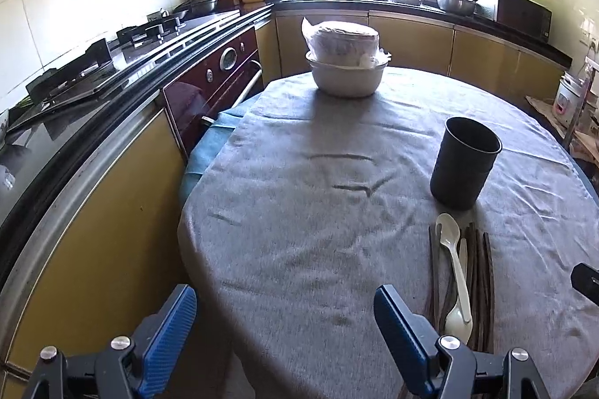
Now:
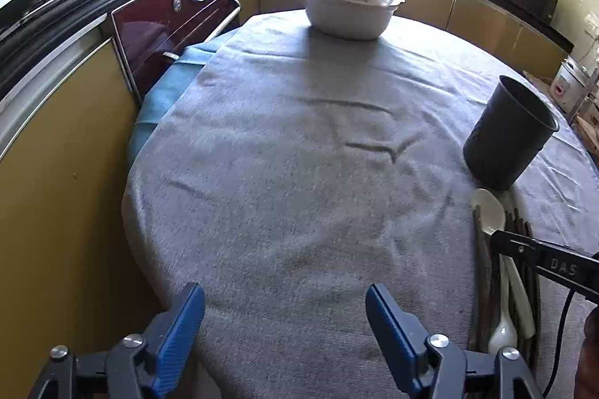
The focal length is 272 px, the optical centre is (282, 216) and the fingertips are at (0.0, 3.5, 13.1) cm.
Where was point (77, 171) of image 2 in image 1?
[143, 205]
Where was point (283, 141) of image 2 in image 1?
[290, 187]
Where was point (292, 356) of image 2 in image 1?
[287, 320]
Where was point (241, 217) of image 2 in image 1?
[260, 236]
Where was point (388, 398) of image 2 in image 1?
[353, 354]
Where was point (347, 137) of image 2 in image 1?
[335, 181]
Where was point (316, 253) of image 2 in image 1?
[307, 257]
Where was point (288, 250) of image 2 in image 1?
[289, 255]
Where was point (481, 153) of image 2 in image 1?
[438, 183]
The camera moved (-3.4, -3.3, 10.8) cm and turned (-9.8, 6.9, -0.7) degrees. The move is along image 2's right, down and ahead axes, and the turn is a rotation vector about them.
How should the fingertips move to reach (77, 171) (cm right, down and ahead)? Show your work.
Same point in image 1: (143, 205)
Lens distortion: too large to triangulate
Depth by eye: about 22.0 cm
Right of the camera: about -21.2 cm
Down from the camera: about -4.7 cm
Offset = (right, down, depth) - fingertips = (-21.2, -4.7, 22.0) - (0.0, 3.5, 13.1) = (-21.2, -8.2, 8.9) cm
If I closed now, would that point be between the fingertips? no
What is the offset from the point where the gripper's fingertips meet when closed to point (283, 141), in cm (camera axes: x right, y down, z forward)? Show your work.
Same point in image 1: (290, 187)
Lens distortion: small
With the camera's turn undone = (290, 187) rotated by (9.8, -6.9, 0.7) degrees = (257, 138)
Disparity in x = 257 - 283 = -26 px
Pixels from centre = 257 - 282 = -25 px
Depth = (focal length * move right - pixels from centre * move ahead) / disparity = (272 * (-3.4) - (-25) * 10.8) / (-26) = (-924.8 - (-270)) / (-26) = -654.8 / (-26) = 25.2 cm
Right of the camera: about 0.1 cm
Down from the camera: about -7.1 cm
Offset = (right, down, depth) - fingertips = (0.1, -7.1, 25.2) - (0.0, 3.5, 13.1) = (0.1, -10.6, 12.1) cm
If I closed now, would that point be between the fingertips? no
